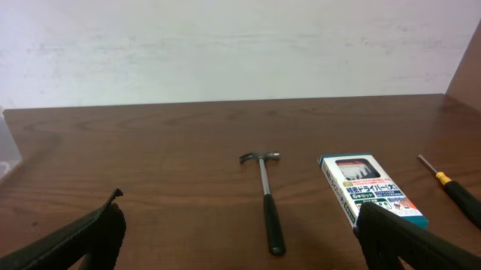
hmm, the box near (361, 183)... left of my hand or right?
right
Is the box near (361, 183) beyond where the jaws end up after a 10 cm advance along their pointing direction? (yes/no)
yes
What's the left-right separation from the fingertips to the screwdriver near (464, 199), in cm?
28.2 cm to the right
